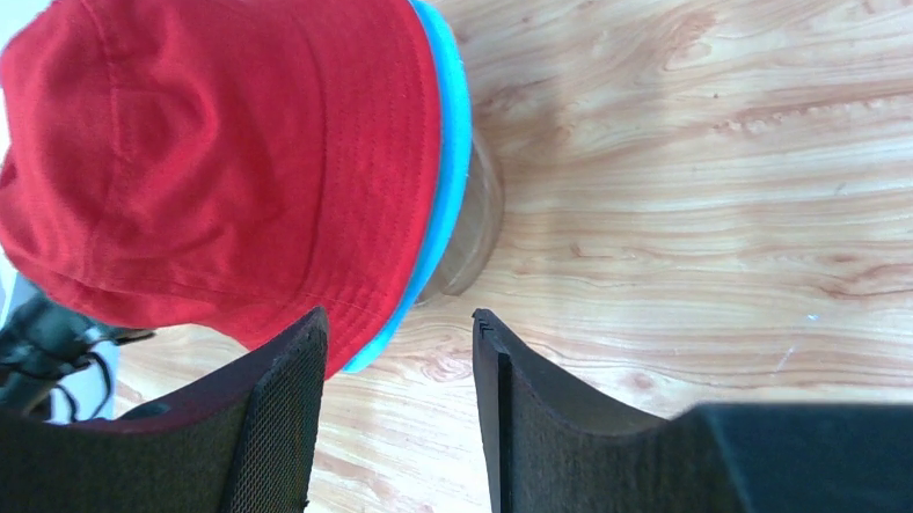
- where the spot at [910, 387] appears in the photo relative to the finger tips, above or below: below
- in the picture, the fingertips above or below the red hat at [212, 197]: below
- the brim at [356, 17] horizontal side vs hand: left
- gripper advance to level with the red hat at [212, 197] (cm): 6
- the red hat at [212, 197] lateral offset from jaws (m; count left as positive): +0.07
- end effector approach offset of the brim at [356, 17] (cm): 15
